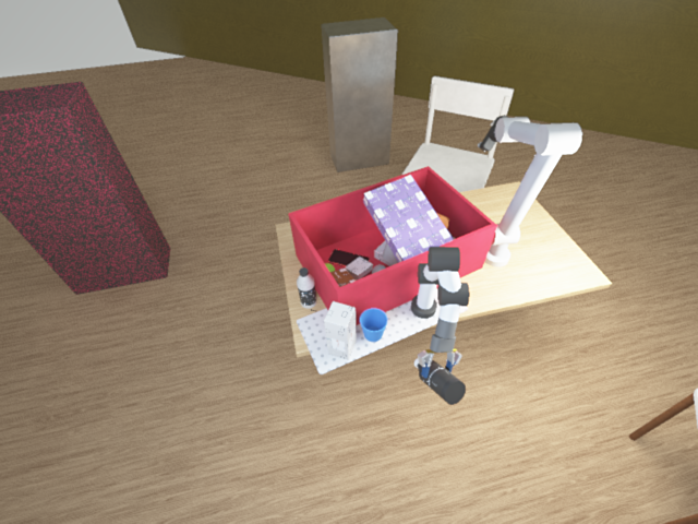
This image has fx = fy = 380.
- Give me the depth of the box located at (x=340, y=330).
- 109 centimeters
- Out of point (x=104, y=181) and point (x=512, y=120), which is closer in?
- point (x=512, y=120)
- Estimate the true distance between the cup located at (x=373, y=322) and the bottle located at (x=307, y=288).
- 25 centimeters
- How far is the cup located at (x=373, y=322) from me, looking through this camera?
- 127 centimeters
- Which sits in front relative to the camera, point (x=483, y=252) or point (x=459, y=294)?
- point (x=459, y=294)
- In this picture, how far from the camera is the bottle located at (x=307, y=288)?
- 127 centimeters
- Work out which of point (x=661, y=348) and point (x=310, y=299) is closer to the camera.
- point (x=310, y=299)
